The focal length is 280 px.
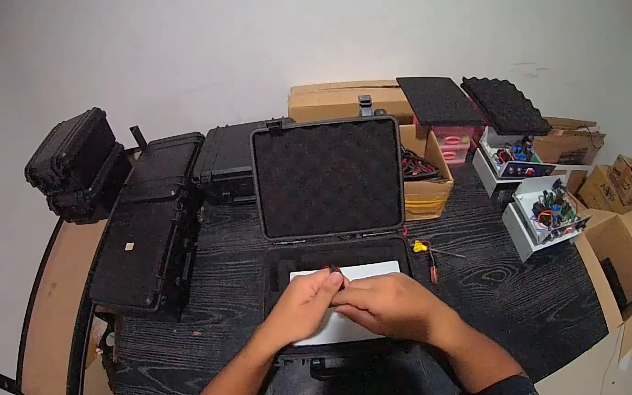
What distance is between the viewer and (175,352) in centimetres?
49.0

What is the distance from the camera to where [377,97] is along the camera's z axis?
3.418 ft

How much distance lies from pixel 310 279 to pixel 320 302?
0.110 ft

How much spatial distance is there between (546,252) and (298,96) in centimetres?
99.3

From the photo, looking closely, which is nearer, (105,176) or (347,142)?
(347,142)

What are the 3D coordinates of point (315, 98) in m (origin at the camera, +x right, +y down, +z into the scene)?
(-0.005, -0.371, 1.015)

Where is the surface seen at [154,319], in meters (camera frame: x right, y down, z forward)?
(-0.367, 0.276, 0.516)

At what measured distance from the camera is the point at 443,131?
68.7 cm

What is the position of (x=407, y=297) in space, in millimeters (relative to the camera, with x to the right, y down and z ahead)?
(104, 116, 297)

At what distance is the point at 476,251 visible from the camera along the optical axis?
57.4cm

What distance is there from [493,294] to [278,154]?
1.785 feet

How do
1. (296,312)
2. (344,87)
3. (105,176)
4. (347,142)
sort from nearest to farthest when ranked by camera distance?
(296,312) < (347,142) < (105,176) < (344,87)

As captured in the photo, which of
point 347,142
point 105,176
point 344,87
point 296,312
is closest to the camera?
point 296,312

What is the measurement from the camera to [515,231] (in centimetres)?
56.3

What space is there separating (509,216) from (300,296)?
1.854ft

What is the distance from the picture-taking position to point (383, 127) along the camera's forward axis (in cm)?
49.9

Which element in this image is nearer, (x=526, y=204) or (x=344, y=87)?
(x=526, y=204)

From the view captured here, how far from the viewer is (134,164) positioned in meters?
0.723

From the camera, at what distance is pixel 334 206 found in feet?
1.706

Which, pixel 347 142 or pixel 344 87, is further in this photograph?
pixel 344 87

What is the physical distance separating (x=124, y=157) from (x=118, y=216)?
0.214 metres

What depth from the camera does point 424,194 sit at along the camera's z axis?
22.52 inches

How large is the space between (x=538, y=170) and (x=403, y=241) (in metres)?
0.477
